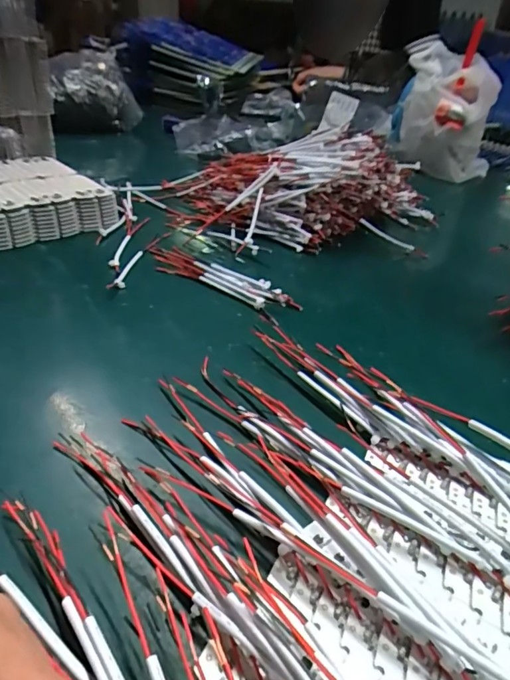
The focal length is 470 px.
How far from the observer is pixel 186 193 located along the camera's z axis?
2.088ft

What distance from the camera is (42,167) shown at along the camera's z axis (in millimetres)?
589

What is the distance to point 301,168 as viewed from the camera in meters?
0.546

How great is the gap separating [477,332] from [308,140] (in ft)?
1.013

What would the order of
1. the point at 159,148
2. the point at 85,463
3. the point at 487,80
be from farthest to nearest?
the point at 159,148 → the point at 487,80 → the point at 85,463

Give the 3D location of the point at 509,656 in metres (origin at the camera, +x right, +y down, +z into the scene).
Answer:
(0.101, 0.126, 0.187)

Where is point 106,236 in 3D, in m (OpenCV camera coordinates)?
(-0.166, -0.116, 0.526)

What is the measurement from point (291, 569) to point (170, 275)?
311 millimetres

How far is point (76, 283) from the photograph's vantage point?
0.434 metres

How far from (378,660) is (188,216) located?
1.640ft

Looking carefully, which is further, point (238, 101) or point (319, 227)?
point (238, 101)

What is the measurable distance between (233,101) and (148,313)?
83.2 centimetres

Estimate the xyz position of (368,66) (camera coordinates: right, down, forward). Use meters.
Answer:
(0.225, -0.543, 0.937)

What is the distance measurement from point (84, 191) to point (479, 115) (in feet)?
1.888

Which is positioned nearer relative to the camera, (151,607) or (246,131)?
(151,607)

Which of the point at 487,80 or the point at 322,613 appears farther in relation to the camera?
the point at 487,80

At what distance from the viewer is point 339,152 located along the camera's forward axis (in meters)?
0.559

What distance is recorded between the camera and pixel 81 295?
0.420 m

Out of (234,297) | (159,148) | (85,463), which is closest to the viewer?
(85,463)

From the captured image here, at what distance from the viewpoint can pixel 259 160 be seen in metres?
0.570

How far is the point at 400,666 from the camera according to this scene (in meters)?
0.190

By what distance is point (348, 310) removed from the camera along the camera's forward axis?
63.8 centimetres

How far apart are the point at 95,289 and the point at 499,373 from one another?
352 mm
